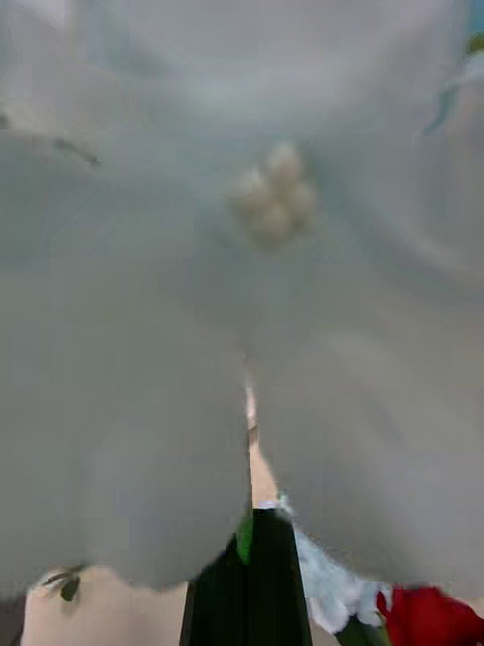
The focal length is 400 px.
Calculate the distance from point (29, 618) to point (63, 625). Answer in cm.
7.3 cm
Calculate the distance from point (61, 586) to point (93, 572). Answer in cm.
5.2 cm
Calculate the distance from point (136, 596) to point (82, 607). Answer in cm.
8.8 cm
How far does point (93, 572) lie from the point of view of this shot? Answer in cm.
58.4 cm
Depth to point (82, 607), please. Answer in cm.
53.7 cm
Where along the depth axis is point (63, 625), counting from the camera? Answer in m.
0.524 m
